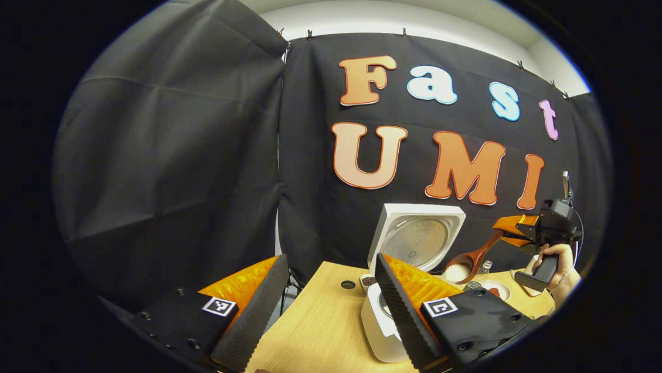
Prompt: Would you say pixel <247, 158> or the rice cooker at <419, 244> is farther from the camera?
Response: pixel <247, 158>

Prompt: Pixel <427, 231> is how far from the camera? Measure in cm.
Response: 40.7

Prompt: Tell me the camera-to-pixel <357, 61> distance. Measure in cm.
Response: 74.9

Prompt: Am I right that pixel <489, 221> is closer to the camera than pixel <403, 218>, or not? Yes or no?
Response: no

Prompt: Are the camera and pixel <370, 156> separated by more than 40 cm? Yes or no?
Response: yes

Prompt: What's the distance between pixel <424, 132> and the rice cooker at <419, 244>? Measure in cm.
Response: 53.0

